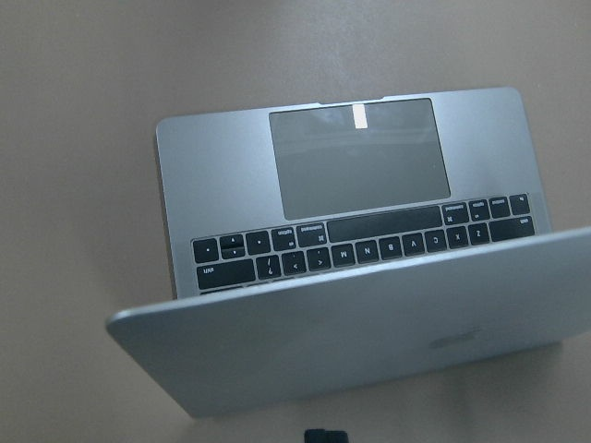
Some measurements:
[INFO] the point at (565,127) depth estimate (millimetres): 381
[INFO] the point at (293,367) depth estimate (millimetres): 236
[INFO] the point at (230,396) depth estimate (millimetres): 261
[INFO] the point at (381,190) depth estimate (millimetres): 336
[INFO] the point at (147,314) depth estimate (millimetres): 144
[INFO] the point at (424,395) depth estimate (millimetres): 329
